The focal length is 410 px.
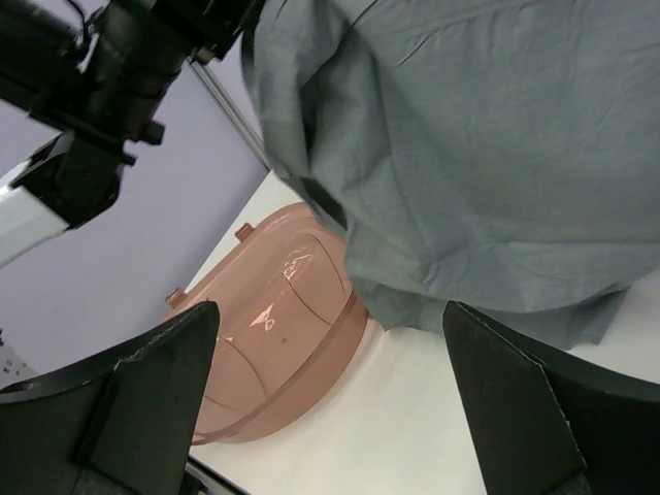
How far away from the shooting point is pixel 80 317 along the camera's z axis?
0.820 metres

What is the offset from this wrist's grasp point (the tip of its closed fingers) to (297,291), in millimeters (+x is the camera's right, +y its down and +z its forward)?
(-67, 54, 605)

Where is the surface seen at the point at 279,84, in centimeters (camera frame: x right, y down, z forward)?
(-4.0, -12.3, 29.4)

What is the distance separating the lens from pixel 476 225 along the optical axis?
35.8 cm

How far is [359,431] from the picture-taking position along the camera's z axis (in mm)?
537

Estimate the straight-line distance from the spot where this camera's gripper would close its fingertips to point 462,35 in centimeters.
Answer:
21.5

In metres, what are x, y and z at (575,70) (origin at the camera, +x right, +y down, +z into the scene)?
(0.158, -0.119, 0.261)

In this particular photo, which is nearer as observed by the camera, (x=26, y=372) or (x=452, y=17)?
(x=452, y=17)

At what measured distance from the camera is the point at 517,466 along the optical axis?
0.296 ft

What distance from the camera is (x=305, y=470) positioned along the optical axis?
537 millimetres

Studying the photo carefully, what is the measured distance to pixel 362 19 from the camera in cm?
26.9

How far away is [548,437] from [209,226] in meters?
1.042

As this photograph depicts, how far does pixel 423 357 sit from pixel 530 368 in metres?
0.502

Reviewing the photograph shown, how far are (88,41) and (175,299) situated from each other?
0.511 meters

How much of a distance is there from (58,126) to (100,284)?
2.056ft

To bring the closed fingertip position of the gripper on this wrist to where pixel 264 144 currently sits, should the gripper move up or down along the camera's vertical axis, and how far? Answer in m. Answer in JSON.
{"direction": "up", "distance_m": 0.105}

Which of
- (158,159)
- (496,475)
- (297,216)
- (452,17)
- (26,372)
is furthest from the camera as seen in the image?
(158,159)

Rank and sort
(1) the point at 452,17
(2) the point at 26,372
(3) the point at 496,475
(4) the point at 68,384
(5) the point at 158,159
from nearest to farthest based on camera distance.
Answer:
(4) the point at 68,384 → (3) the point at 496,475 → (1) the point at 452,17 → (2) the point at 26,372 → (5) the point at 158,159

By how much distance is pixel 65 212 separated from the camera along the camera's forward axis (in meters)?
0.332

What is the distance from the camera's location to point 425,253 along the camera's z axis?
364 millimetres

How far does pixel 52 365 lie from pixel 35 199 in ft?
2.048

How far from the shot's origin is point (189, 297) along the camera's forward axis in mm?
740

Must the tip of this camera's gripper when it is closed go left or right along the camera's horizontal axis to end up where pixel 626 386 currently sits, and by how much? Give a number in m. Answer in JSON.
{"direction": "right", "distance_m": 0.052}

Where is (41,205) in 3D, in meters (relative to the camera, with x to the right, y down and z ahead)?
(-0.236, -0.037, 0.322)

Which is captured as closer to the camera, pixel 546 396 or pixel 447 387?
pixel 546 396

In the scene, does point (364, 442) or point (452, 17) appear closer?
point (452, 17)

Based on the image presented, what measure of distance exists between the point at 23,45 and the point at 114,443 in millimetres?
309
